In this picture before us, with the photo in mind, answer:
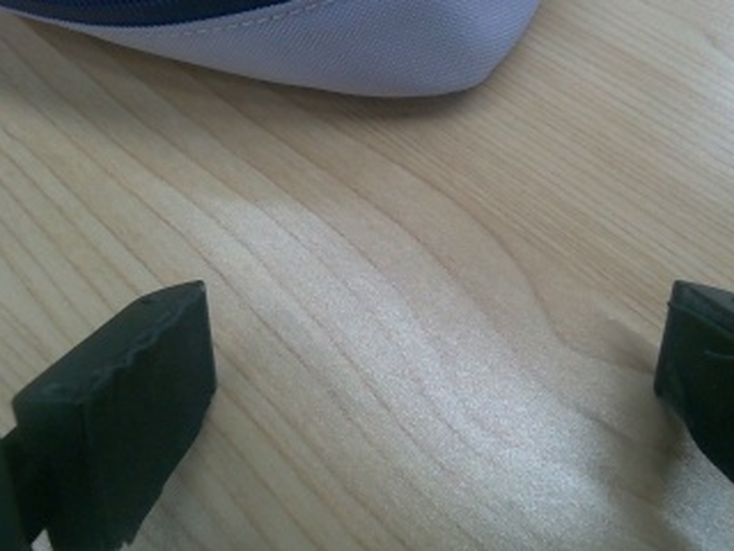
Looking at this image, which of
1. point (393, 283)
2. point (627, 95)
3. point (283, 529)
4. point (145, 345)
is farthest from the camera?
point (627, 95)

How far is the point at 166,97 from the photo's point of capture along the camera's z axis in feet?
0.455

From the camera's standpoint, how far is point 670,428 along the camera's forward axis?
0.301ft

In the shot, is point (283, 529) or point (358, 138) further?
point (358, 138)

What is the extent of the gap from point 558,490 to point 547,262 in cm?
4.7

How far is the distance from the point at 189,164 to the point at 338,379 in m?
0.068

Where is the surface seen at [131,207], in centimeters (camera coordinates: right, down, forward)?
(-5.6, -1.6, 12.2)

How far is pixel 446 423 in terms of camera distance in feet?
0.311

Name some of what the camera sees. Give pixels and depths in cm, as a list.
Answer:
- pencil case (365, 51): 11.2 cm

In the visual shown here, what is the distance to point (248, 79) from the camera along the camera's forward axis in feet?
0.460

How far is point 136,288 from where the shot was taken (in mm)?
111

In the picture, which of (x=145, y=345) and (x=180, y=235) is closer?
(x=145, y=345)

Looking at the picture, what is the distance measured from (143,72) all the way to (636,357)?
14.7 cm

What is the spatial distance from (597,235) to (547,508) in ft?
0.198

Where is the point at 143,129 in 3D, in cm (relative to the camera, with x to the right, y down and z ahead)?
(-5.9, -3.8, 13.3)

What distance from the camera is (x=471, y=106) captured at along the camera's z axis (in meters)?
0.132

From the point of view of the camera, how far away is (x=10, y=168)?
12.9 centimetres

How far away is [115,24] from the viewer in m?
0.112
